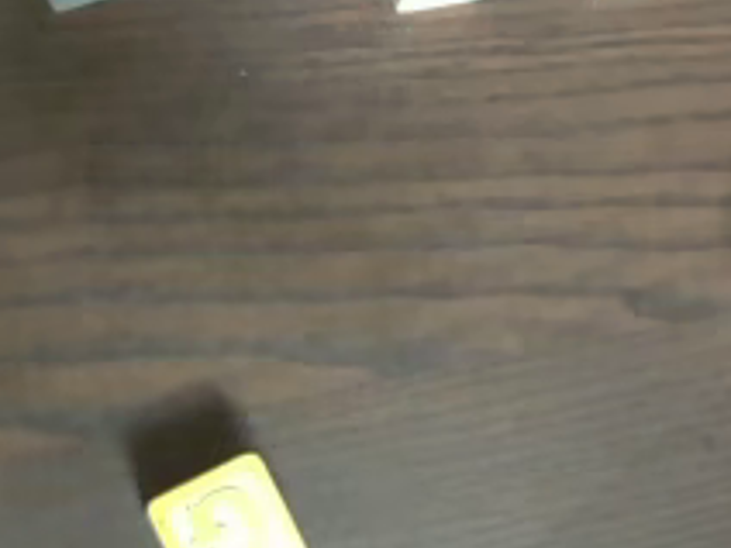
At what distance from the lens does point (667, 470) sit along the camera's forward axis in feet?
1.075

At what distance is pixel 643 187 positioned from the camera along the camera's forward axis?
13.70 inches

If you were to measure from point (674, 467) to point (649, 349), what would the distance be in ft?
0.114

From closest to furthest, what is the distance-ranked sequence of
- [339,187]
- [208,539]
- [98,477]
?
[208,539] → [98,477] → [339,187]

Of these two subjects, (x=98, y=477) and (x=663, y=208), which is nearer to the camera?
(x=98, y=477)

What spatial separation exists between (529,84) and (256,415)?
132mm

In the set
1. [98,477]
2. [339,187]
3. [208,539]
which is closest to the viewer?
[208,539]

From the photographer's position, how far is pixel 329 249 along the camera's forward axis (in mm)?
322

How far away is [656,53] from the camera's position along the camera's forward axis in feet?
1.184

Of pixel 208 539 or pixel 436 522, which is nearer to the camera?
pixel 208 539

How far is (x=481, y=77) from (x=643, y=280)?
0.257ft

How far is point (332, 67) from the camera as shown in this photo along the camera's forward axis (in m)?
0.336

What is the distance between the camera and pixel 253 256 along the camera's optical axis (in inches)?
12.48

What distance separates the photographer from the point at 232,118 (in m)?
0.326

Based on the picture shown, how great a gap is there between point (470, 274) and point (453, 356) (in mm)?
25

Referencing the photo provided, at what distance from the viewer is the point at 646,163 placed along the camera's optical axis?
35.0cm

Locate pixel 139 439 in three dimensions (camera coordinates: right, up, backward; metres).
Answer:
(-0.061, -0.045, -0.298)

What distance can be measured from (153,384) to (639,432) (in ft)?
0.462

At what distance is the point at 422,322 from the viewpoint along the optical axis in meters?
0.323

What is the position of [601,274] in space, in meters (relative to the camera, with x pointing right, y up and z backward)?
(0.070, 0.000, -0.338)

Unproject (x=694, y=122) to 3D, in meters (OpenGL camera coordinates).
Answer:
(0.102, 0.047, -0.357)

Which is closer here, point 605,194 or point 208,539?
point 208,539
